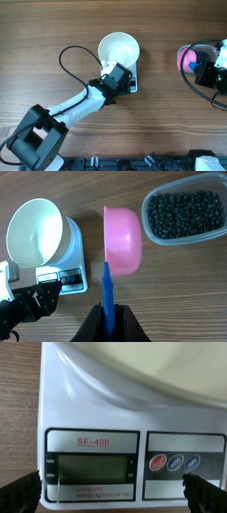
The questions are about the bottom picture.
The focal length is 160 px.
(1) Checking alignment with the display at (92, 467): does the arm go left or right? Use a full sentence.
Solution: The side of the gripper that the display at (92, 467) is on is the left.
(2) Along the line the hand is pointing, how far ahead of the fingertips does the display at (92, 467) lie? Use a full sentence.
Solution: Only counting the approach direction, the display at (92, 467) is forward of the fingertip plane by 18 millimeters.
